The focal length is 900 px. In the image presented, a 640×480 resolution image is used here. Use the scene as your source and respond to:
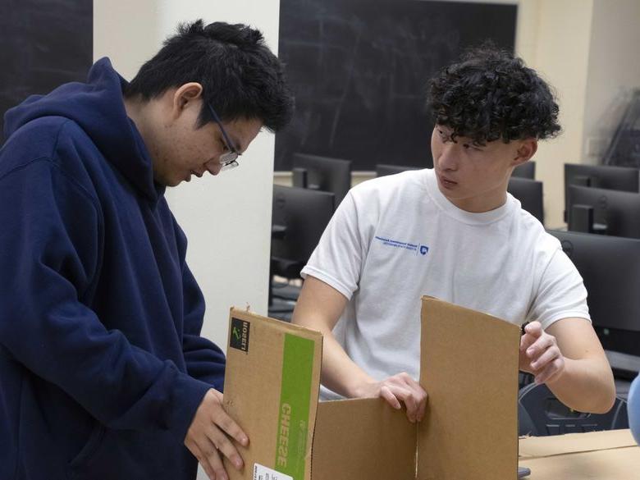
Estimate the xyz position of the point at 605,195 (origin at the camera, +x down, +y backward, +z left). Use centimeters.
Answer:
(-22, -454, -144)

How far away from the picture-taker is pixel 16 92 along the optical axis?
3602 millimetres

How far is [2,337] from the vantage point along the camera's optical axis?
3.90 feet

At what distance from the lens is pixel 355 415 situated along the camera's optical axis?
1.31 m

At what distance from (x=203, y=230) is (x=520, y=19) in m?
5.52

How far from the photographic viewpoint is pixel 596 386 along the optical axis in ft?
5.62

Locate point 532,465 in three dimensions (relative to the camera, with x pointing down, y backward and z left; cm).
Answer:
(41, -165, -39)

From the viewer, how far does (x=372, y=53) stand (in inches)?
275

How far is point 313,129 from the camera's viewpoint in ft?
22.6

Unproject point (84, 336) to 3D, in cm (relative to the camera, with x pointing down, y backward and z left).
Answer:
(13, -118, 31)

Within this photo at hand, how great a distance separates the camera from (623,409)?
212cm

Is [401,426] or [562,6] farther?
[562,6]

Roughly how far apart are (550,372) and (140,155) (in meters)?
0.73

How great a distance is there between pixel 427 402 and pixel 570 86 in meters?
6.19

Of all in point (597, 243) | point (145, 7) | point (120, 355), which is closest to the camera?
point (120, 355)

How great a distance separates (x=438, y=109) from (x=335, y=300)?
1.38 ft

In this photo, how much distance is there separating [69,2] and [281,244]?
1.56 m

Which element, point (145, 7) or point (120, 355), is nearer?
point (120, 355)

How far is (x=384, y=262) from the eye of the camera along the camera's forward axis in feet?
5.96

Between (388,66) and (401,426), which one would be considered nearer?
(401,426)

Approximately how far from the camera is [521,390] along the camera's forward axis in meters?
2.12

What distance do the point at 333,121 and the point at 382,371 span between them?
17.4 feet

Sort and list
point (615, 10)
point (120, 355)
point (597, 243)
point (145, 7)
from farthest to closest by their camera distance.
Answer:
1. point (615, 10)
2. point (597, 243)
3. point (145, 7)
4. point (120, 355)
